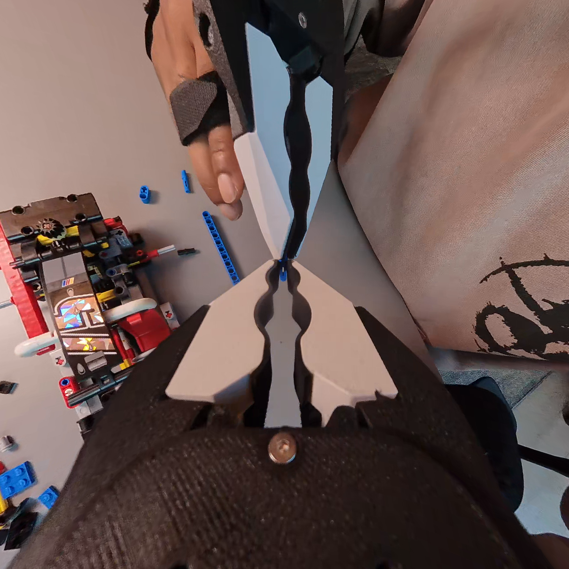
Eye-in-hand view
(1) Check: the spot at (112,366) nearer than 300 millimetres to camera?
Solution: yep
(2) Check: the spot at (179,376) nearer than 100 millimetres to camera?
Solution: yep
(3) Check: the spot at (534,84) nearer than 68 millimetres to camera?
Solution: nope
